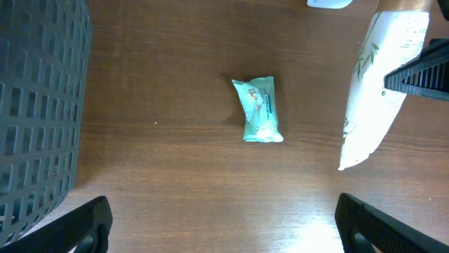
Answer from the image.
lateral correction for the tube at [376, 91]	Right
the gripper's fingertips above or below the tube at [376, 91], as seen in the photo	Below
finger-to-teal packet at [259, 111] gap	31.2 centimeters
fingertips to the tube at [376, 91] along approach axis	20.6 centimeters
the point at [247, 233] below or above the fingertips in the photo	Below
